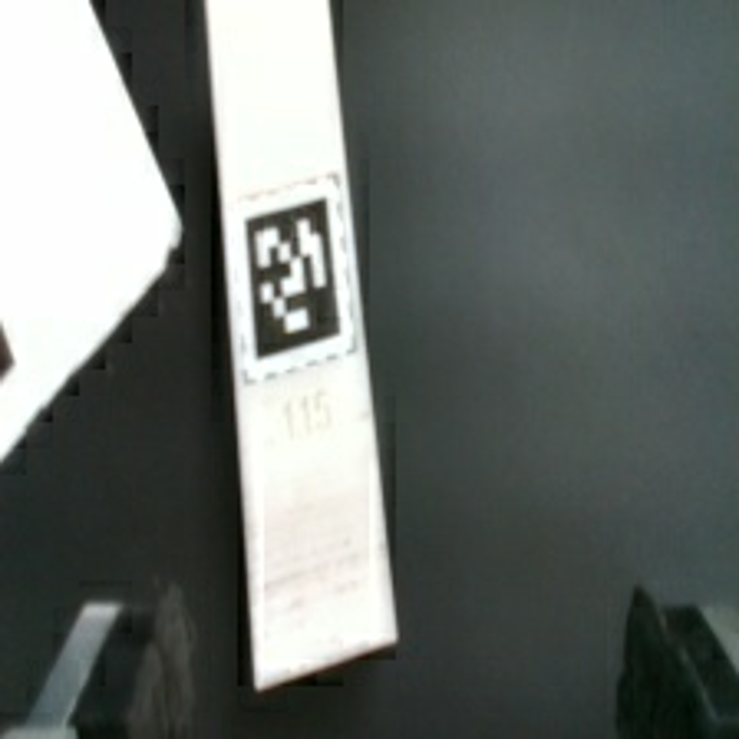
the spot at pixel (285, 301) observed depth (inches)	4.7
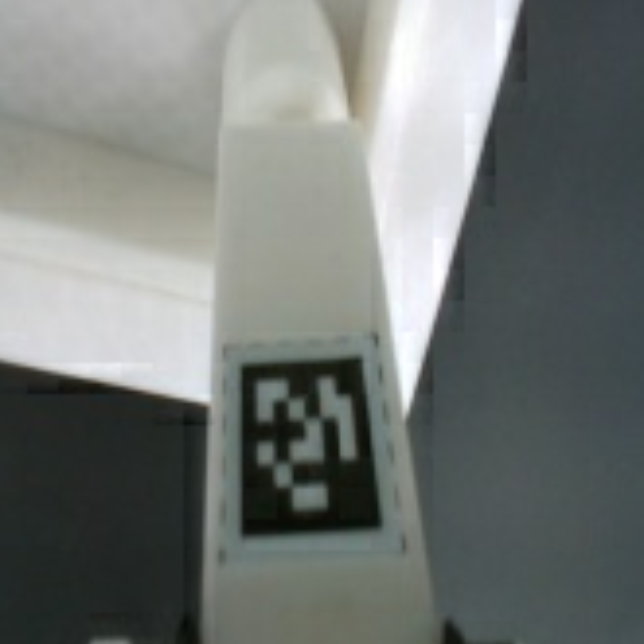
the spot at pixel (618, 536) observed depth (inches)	10.1
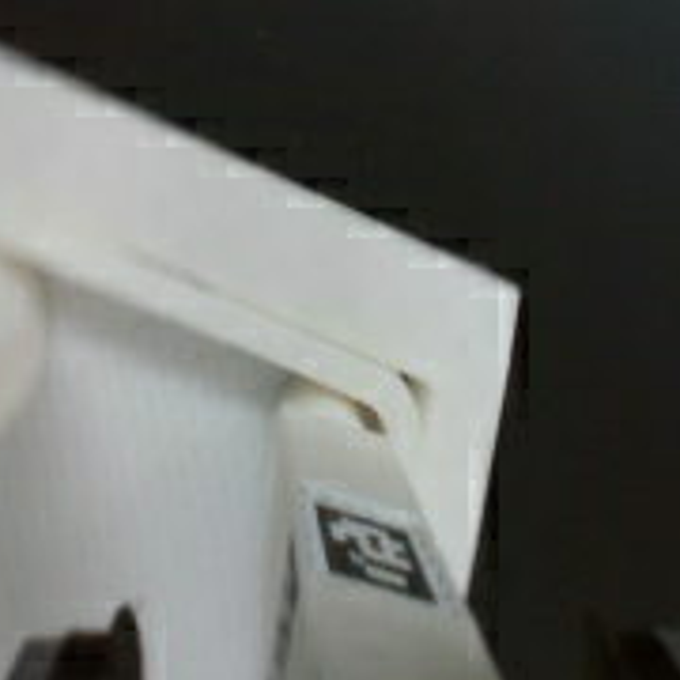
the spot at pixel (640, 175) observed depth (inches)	8.0
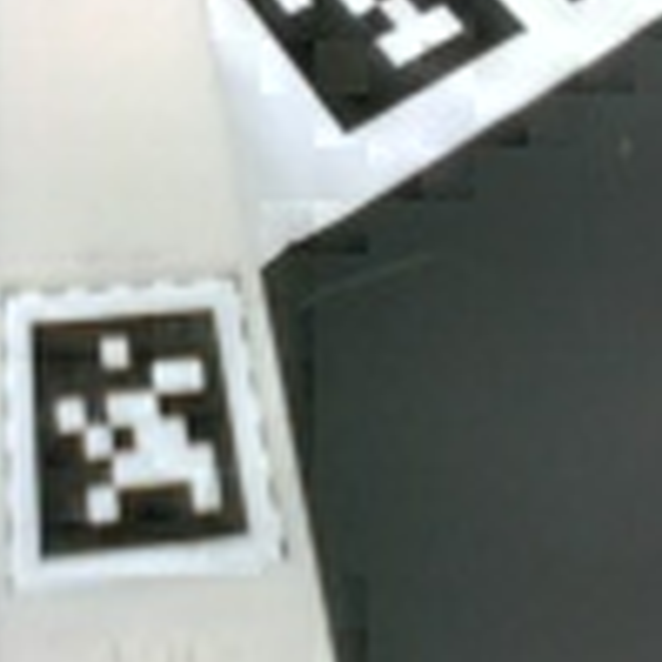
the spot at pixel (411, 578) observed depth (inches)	5.6
